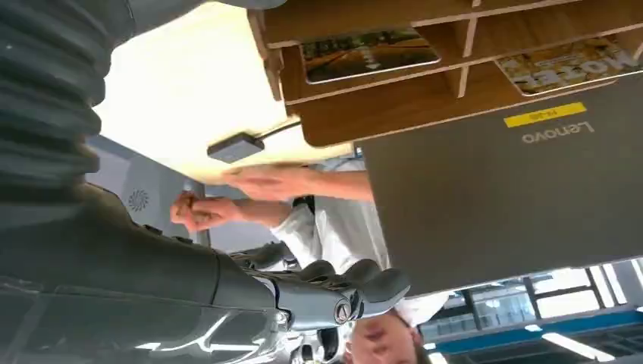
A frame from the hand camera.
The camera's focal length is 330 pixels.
How far into the scene is the surface at (611, 73), counting from the camera?
[A] 5.9 inches [B] 3.6 inches [C] 9.6 inches [D] 2.2 inches

[A] 5.9 inches

Determine the additional camera distance of the surface at (155, 150) over the surface at (188, 79).
[A] 5.0 inches [B] 2.4 inches

[A] 5.0 inches

The surface at (475, 144) or the surface at (289, 26), farther from camera?
[A] the surface at (289, 26) [B] the surface at (475, 144)

[B] the surface at (475, 144)

How far apart, point to point, are the surface at (155, 150) and the surface at (188, 79)?
[A] 6.7 inches [B] 12.2 inches [C] 22.4 inches [D] 41.1 inches

[A] 6.7 inches

In the actual world, the surface at (488, 43) is how far from the surface at (164, 141)?
[A] 15.5 inches [B] 9.4 inches

[A] 15.5 inches

How far from the camera would you say the surface at (488, 43) is?
[A] 11.0 inches [B] 17.7 inches [C] 4.3 inches [D] 6.9 inches

[D] 6.9 inches

What is the direct line distance between the surface at (611, 73) and the surface at (475, 144)?
[A] 11.9 inches [B] 6.5 inches [C] 21.9 inches [D] 3.5 inches

[B] 6.5 inches

Is the surface at (164, 141) nearer than 9 inches to the camera or not?
[A] No [B] Yes

[A] No

